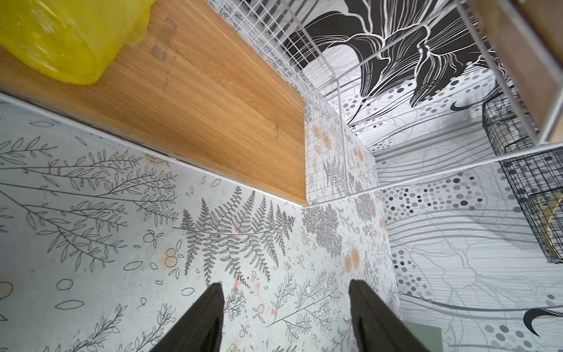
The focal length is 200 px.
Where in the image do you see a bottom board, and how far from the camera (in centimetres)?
(213, 106), 20.6 cm

